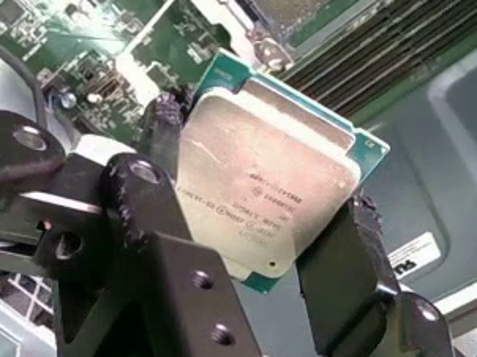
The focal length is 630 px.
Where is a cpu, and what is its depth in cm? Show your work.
Position in the image: (272, 174)
Edges: (180, 133), (329, 221)
Size in pixels = sqrt((329 - 180)**2 + (221 - 133)**2) = 173 px
True size ~ 4.1 cm
Distance = focal length * true size / size in pixels = 630 * 4.1 / 173 = 14.9 cm
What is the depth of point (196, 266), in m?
0.089
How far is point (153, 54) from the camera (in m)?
0.319
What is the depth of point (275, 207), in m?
0.149
